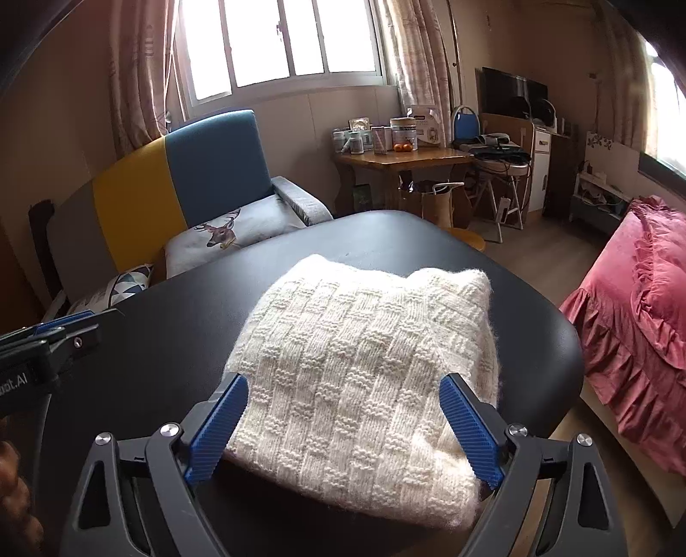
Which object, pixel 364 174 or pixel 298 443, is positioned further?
pixel 364 174

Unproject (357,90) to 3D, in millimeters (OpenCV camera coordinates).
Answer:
(85, -1159, 1107)

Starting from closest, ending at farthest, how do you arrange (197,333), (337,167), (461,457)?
(461,457), (197,333), (337,167)

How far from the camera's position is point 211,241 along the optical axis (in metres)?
0.775

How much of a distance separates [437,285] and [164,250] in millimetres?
1044

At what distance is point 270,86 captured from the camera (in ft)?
3.164

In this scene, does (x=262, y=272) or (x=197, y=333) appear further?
(x=262, y=272)

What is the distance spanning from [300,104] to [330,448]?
1.431 m

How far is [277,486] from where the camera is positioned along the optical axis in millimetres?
194

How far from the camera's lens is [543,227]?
58.91 inches

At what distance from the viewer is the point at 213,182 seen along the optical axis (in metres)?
0.860

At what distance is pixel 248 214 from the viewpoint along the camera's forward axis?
83.7cm

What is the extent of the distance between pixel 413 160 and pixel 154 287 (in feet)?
3.152

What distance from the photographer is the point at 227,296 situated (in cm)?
41.9

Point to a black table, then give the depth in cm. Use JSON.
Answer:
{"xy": [180, 309], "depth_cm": 41.1}

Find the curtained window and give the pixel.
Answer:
(282, 43)

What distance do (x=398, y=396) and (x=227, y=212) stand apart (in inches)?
38.89

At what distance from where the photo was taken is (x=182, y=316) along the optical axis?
39.5 centimetres

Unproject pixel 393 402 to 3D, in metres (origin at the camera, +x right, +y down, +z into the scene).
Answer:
(0.035, 0.069, 0.171)

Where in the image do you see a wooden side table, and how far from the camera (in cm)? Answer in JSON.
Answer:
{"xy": [403, 160], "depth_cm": 90.6}
